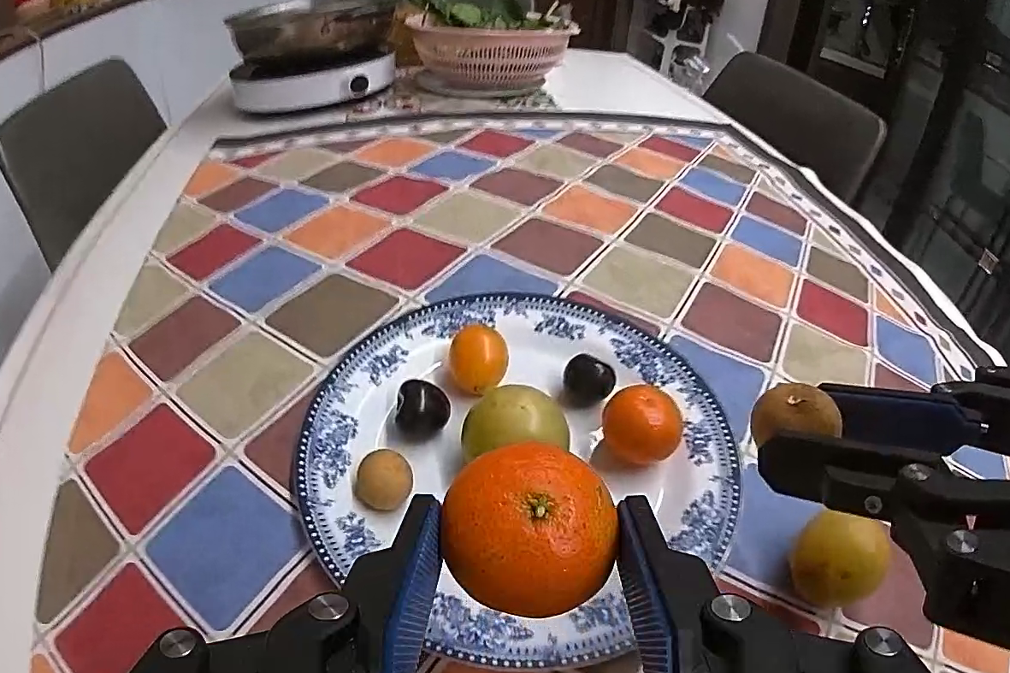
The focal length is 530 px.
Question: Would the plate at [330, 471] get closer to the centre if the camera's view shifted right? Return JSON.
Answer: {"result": "no"}

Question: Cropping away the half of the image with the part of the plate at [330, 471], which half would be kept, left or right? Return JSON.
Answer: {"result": "right"}

